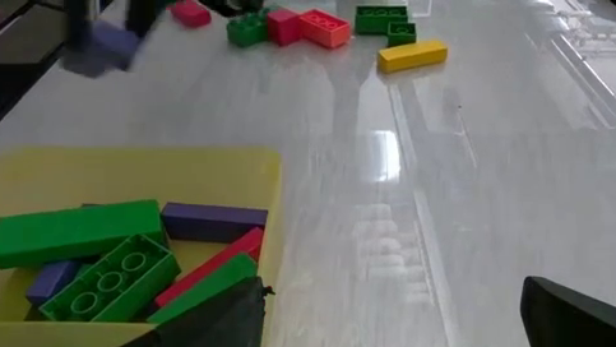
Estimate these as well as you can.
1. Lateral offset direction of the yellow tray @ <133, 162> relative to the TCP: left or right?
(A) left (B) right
(A) left
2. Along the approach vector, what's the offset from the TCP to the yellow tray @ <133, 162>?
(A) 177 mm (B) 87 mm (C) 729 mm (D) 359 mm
(A) 177 mm
